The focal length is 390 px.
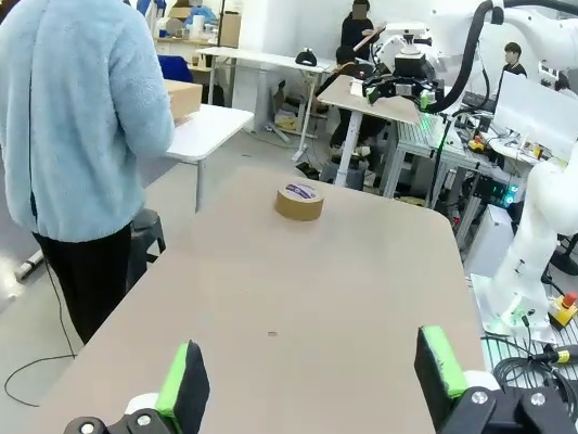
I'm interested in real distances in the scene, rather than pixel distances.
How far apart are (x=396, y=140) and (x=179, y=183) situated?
1.56m

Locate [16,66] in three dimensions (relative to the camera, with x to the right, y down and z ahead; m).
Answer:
(-0.517, -0.292, 0.584)

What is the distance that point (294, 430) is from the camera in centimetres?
43.5

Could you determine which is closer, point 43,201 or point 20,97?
point 20,97

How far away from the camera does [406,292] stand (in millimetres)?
709

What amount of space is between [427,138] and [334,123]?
1.84m

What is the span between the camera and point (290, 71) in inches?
156.96

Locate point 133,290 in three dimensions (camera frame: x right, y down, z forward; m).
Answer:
(-0.253, 0.118, 0.600)

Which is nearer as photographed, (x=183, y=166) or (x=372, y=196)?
(x=372, y=196)

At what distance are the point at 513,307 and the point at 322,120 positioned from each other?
364.5cm

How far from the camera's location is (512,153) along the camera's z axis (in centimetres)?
206.0

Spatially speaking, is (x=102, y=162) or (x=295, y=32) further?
(x=295, y=32)

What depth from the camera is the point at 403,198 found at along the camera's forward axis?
266.2cm

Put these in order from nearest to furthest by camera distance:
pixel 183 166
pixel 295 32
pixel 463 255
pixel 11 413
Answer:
pixel 11 413, pixel 463 255, pixel 183 166, pixel 295 32

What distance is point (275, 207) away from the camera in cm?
90.4

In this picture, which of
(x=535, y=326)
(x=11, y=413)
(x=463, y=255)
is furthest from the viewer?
(x=463, y=255)

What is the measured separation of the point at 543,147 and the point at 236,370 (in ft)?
7.45

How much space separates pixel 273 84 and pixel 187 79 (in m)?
0.98

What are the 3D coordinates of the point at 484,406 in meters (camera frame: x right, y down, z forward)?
(0.050, 0.048, 0.083)

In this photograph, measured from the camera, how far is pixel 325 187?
105.4 cm

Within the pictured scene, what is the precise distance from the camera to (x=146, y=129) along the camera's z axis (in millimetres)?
719

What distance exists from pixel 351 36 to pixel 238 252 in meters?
3.51

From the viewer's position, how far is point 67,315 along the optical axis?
1.57 meters
